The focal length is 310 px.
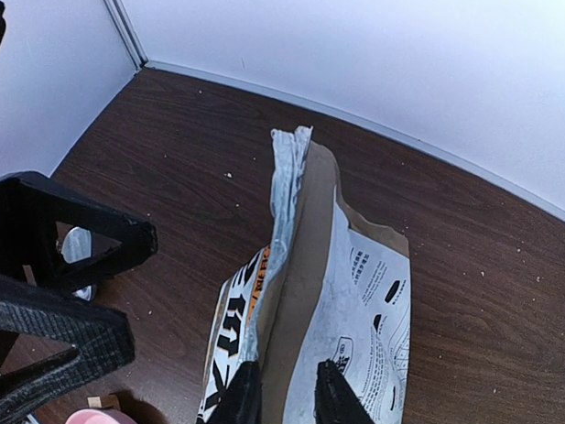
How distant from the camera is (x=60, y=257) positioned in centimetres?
13.1

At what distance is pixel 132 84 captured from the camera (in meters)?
0.610

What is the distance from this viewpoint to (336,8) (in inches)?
14.50

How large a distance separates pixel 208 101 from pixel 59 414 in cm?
61.3

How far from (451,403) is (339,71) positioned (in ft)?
1.703

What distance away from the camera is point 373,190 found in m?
0.454

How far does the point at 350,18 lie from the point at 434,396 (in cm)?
52.4

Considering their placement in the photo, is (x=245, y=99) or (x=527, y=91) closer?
(x=527, y=91)

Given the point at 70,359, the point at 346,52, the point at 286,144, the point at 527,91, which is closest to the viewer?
the point at 70,359

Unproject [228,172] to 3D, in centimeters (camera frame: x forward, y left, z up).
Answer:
(48.4, 8.5, 6.2)

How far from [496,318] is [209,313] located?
406 millimetres

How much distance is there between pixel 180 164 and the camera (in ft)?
1.635

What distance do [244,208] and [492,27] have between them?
0.425 metres

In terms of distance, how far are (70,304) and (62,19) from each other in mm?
676

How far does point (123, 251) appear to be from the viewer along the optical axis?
0.131 meters

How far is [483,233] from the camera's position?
410mm

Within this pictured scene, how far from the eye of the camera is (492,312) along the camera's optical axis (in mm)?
359

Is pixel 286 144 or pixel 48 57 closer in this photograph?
pixel 286 144

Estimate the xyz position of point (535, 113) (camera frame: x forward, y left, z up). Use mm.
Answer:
(328, -364, 141)

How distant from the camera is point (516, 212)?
0.420 m

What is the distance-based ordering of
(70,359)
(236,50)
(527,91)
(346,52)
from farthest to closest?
(236,50), (346,52), (527,91), (70,359)

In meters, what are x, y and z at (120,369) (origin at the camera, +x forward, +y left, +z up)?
(0.358, 0.228, -0.222)

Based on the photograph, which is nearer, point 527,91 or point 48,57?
point 527,91
